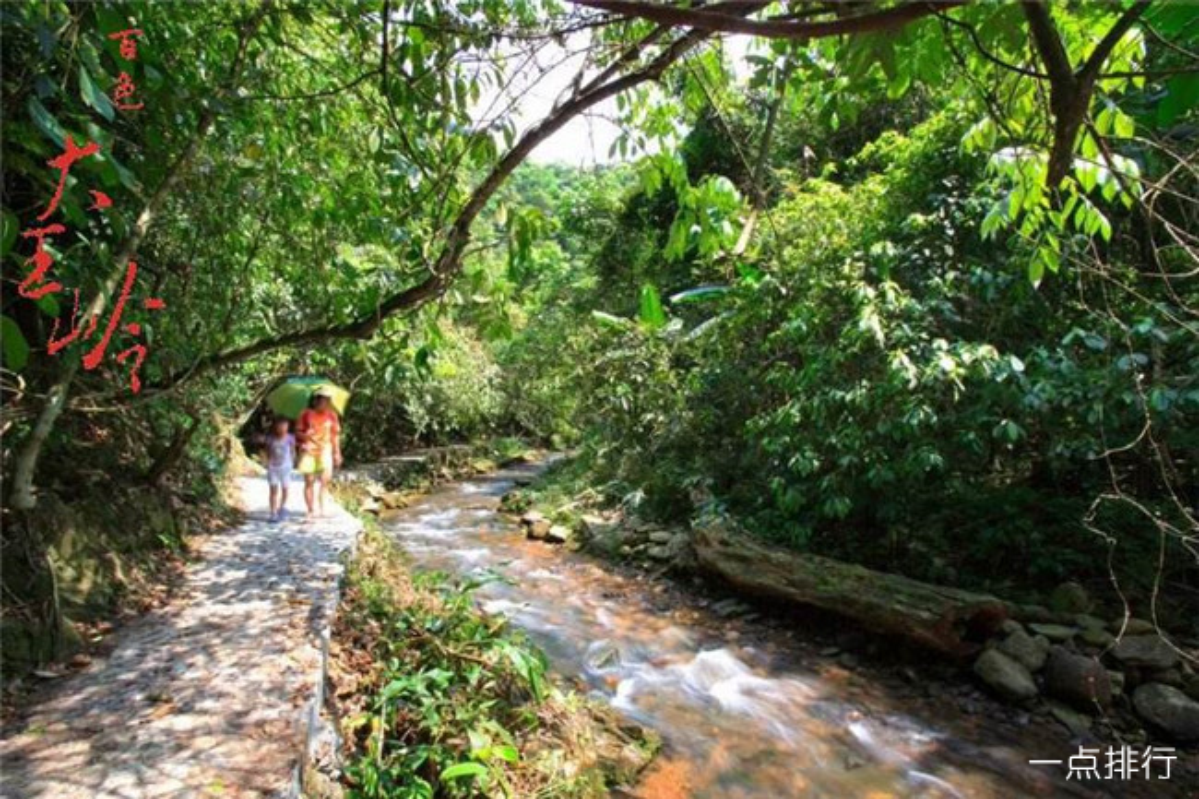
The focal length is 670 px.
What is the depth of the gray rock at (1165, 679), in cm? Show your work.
Edge pixels: (1147, 676), (1187, 688)
Actual size ≈ 31.9 cm
Size in pixels = √((1187 - 1147)² + (688 - 676)²) = 42 px
Distance = focal length · actual size / size in pixels = 670 · 31.9 / 42 = 508.9 cm
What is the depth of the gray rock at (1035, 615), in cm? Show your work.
Edge pixels: (1013, 616), (1052, 616)
Actual size ≈ 34.6 cm
Size in pixels = 1052 - 1013 = 39 px
Distance = focal length · actual size / size in pixels = 670 · 34.6 / 39 = 594.4 cm
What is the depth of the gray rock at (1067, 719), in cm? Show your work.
Edge pixels: (1048, 710), (1091, 729)
Actual size ≈ 35.5 cm
Size in pixels = √((1091 - 1048)² + (729 - 710)²) = 47 px
Distance = focal length · actual size / size in pixels = 670 · 35.5 / 47 = 506.1 cm
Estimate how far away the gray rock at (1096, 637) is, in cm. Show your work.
Edge pixels: (1077, 635), (1115, 637)
Actual size ≈ 30.5 cm
Size in pixels = √((1115 - 1077)² + (637 - 635)²) = 38 px
Distance = focal length · actual size / size in pixels = 670 · 30.5 / 38 = 537.8 cm
